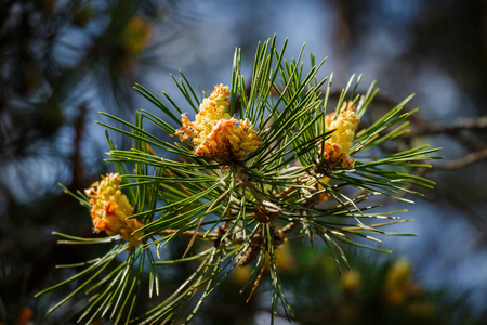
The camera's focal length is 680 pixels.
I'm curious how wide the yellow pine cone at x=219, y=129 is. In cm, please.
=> 2.7 cm.
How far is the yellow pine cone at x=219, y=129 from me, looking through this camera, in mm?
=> 229 mm.
